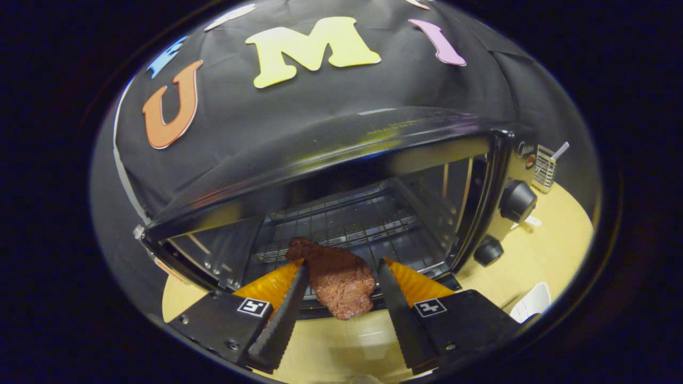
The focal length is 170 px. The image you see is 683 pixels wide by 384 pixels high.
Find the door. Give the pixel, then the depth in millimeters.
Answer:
[311,311], 140 millimeters

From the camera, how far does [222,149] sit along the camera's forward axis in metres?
0.367

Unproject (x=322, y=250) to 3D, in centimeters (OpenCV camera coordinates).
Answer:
(-2.5, 6.7, 16.9)

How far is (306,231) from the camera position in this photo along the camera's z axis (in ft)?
0.824

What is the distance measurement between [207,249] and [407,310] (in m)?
0.187

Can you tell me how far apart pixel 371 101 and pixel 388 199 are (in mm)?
317

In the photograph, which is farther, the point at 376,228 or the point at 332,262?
the point at 376,228

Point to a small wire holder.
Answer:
(546, 168)

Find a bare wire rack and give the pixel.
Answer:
[347, 224]

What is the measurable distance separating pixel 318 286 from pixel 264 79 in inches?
20.48

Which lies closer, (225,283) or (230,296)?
(230,296)

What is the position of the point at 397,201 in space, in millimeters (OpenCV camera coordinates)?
(82, 14, 266)

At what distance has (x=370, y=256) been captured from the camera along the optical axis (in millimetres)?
194

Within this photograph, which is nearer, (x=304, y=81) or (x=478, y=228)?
(x=478, y=228)

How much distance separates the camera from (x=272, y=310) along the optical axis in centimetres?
6.7

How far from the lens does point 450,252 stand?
0.151m

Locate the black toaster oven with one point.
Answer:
(373, 138)

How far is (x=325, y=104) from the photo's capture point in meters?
0.381

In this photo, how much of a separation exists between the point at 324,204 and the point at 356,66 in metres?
0.428

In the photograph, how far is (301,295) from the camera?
0.361ft

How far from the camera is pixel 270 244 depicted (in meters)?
0.225
